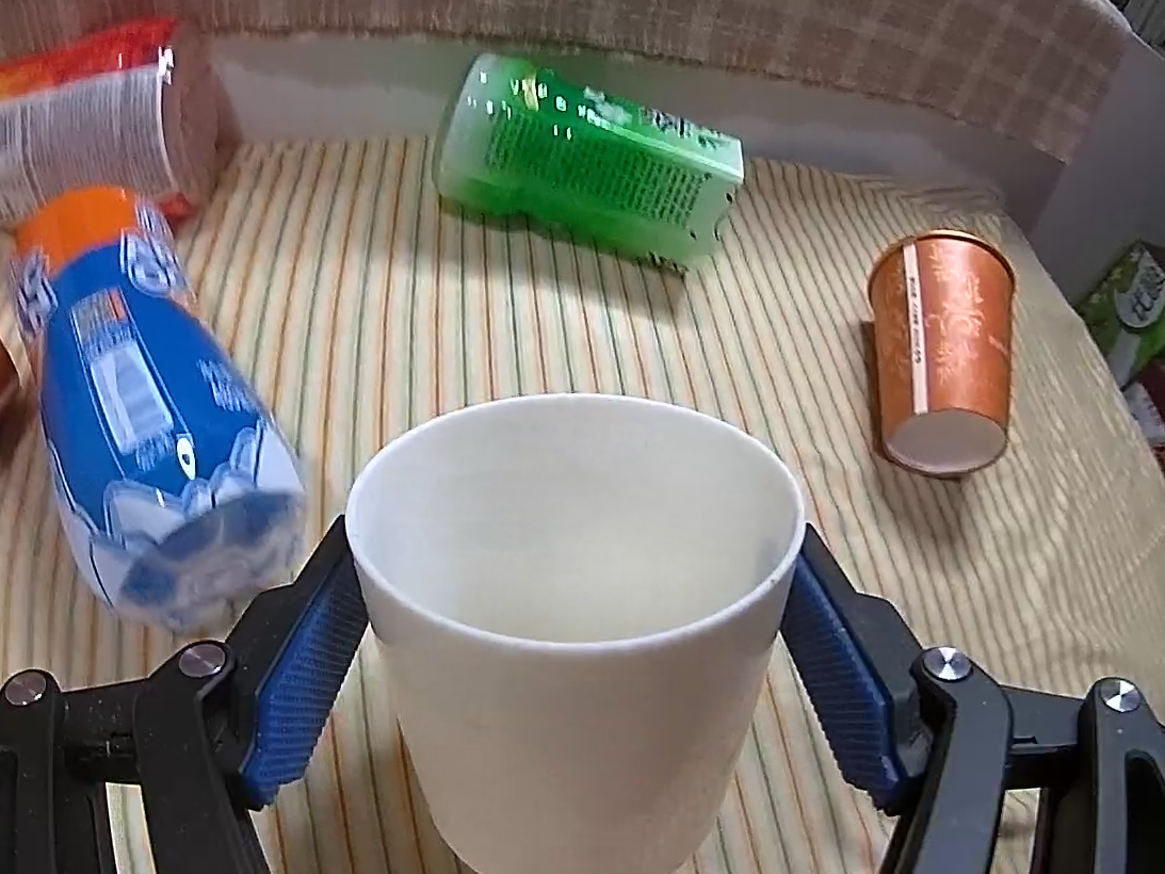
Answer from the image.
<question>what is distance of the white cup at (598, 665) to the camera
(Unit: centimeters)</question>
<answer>7.5cm, roughly.</answer>
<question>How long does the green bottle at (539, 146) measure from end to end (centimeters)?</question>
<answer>About 11.5cm, I think.</answer>
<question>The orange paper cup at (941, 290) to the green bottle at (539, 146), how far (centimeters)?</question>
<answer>Best guess: 17.1cm.</answer>
